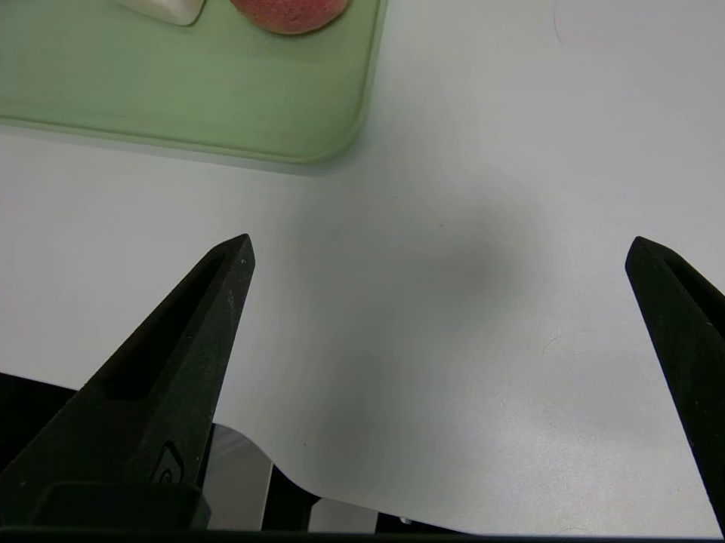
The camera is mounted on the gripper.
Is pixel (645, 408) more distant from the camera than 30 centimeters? no
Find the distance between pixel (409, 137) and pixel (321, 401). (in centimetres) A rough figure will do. ~15 centimeters
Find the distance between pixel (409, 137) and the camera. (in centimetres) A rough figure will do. ~26 centimeters
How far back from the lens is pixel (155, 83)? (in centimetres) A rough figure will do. ~29 centimeters
